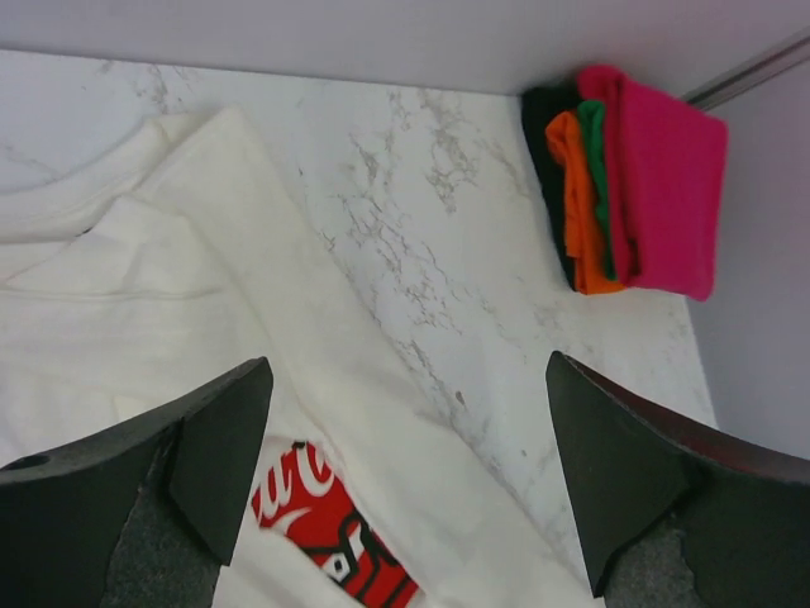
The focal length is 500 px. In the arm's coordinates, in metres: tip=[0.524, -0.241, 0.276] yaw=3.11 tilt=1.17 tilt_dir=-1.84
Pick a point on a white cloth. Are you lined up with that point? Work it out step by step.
White cloth: pixel (193, 272)
Going straight down, the gripper lands at: (243, 402)
Error right in the picture ≈ -0.044 m
Error up in the picture ≈ 0.095 m
Picture right, in the arm's axes = (cos(yaw), sin(yaw)) = (cos(3.11), sin(3.11)) = (-1.000, 0.032)
Picture up, in the arm's axes = (-sin(yaw), cos(yaw)) = (-0.032, -1.000)
Move = error right × picture right + error up × picture up = -0.044 × (-1.000, 0.032) + 0.095 × (-0.032, -1.000) = (0.041, -0.096) m
New position = tip + move = (0.524, -0.241) + (0.041, -0.096) = (0.565, -0.337) m
Length of the move = √(0.041² + (-0.096)²) = 0.104 m
Lined up (within 0.02 m)? 0.104 ≥ 0.02, so no
